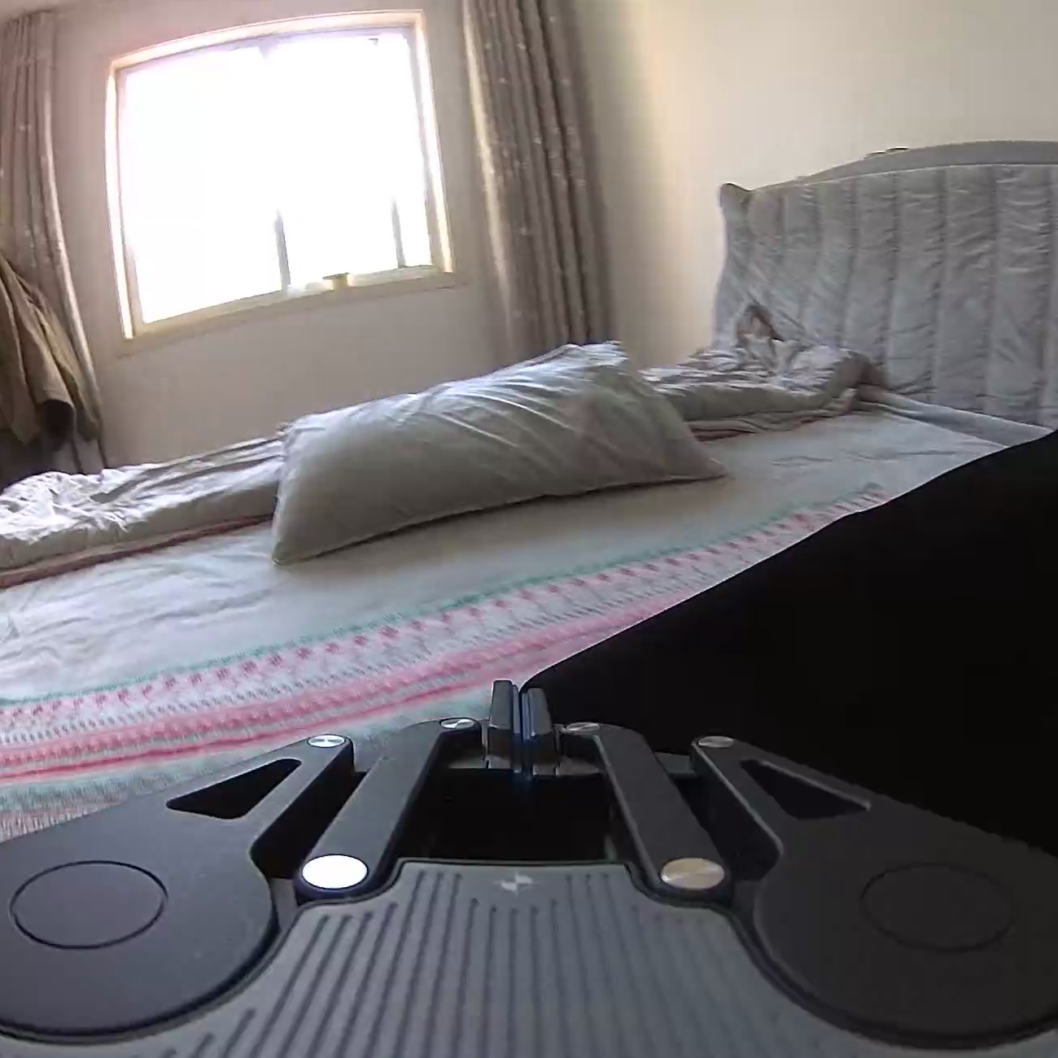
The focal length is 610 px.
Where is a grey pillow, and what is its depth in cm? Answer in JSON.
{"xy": [571, 420], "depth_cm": 80.1}
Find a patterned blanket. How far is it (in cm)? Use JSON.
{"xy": [33, 762], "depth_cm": 36.7}
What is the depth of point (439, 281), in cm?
215.6
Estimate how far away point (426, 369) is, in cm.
223.7
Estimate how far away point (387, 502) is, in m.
0.739
